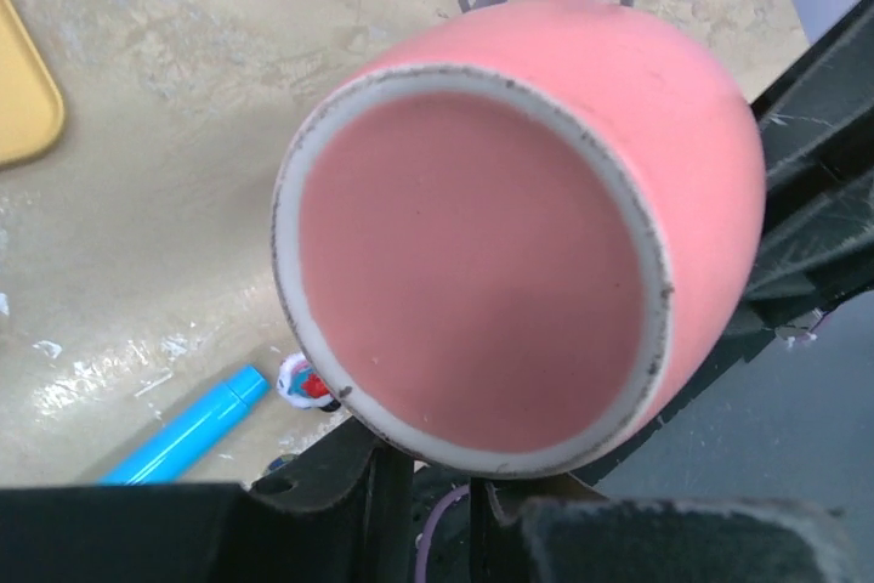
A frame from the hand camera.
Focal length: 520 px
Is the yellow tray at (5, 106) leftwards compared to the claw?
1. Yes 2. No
1.
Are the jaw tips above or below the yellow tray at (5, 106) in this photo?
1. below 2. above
1.
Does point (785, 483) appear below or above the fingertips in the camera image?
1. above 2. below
2.
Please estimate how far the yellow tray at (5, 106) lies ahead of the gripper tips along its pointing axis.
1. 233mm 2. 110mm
1.
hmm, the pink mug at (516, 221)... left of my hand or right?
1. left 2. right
2.
